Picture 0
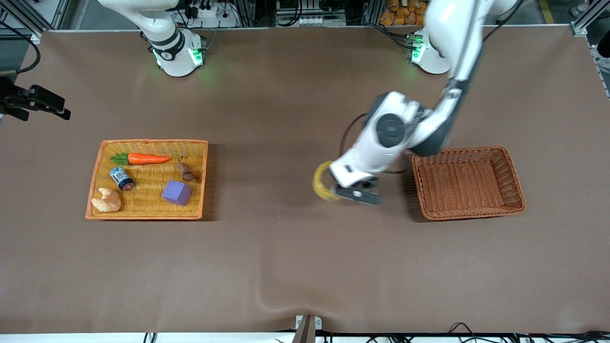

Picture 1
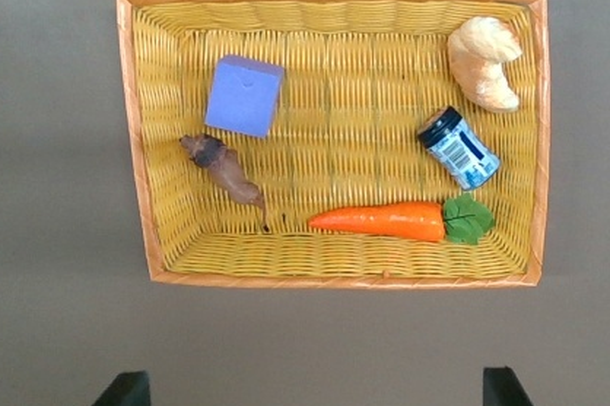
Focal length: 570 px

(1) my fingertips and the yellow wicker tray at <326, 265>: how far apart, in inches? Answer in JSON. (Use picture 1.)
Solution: {"value_in": 16.4}
